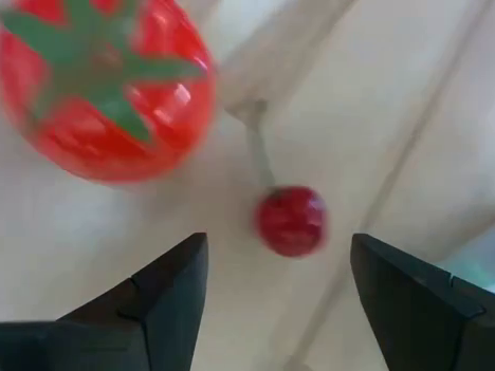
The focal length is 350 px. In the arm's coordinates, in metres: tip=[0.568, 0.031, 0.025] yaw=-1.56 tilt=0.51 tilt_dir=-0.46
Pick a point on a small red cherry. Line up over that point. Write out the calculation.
Small red cherry: pixel (290, 221)
Where the gripper would land: (269, 243)
Gap right in the picture ~ 0.007 m
Gap up in the picture ~ 0.008 m
Picture right, in the arm's axes = (cos(yaw), sin(yaw)) = (cos(-1.56), sin(-1.56)) = (0.011, -1.000)
Picture up, in the arm's axes = (-sin(yaw), cos(yaw)) = (1.000, 0.011)
Move = gap right * picture right + gap up * picture up = 0.007 * (0.011, -1.000) + 0.008 * (1.000, 0.011) = (0.008, -0.007) m
Goal = tip + move = (0.568, 0.031) + (0.008, -0.007) = (0.576, 0.024) m
Distance to move = sqrt(0.008**2 + (-0.007)**2) = 0.011 m
Lined up already (within 0.02 m)? 0.011 < 0.02, so yes
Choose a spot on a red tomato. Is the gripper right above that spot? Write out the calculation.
Red tomato: pixel (102, 87)
Where the gripper would land: (269, 243)
Gap right in the picture ~ -0.054 m
Gap up in the picture ~ 0.039 m
Picture right, in the arm's axes = (cos(yaw), sin(yaw)) = (cos(-1.56), sin(-1.56)) = (0.011, -1.000)
Picture up, in the arm's axes = (-sin(yaw), cos(yaw)) = (1.000, 0.011)
Move = gap right * picture right + gap up * picture up = -0.054 * (0.011, -1.000) + 0.039 * (1.000, 0.011) = (0.038, 0.054) m
Goal = tip + move = (0.568, 0.031) + (0.038, 0.054) = (0.606, 0.085) m
Distance to move = sqrt(0.038**2 + 0.054**2) = 0.066 m
Lined up (within 0.02 m)? 0.066 >= 0.02, so no
